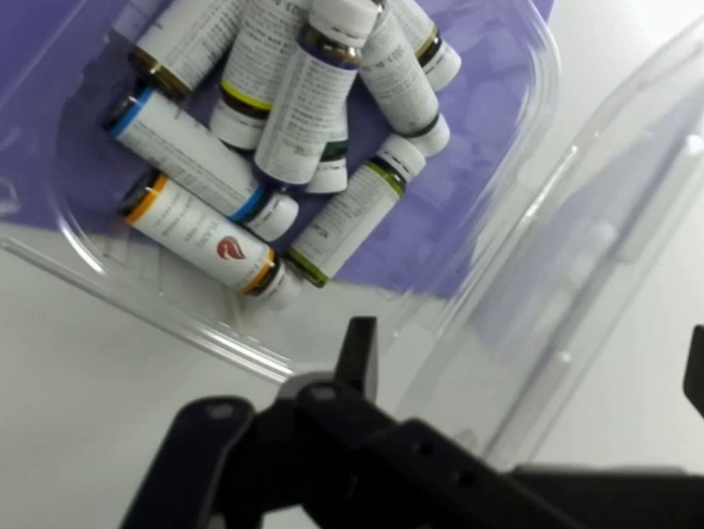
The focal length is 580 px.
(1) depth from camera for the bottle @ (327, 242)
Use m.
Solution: I'd say 0.259 metres.
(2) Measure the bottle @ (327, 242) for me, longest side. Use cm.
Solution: I'd put the bottle @ (327, 242) at 7.7 centimetres.
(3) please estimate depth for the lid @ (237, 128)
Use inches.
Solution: About 8.9 inches from the camera.
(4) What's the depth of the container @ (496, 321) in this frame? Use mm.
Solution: Estimated at 353 millimetres.
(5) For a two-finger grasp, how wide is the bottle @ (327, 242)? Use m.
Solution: Something like 0.022 metres.
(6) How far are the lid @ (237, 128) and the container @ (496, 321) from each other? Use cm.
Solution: Looks like 19.2 centimetres.
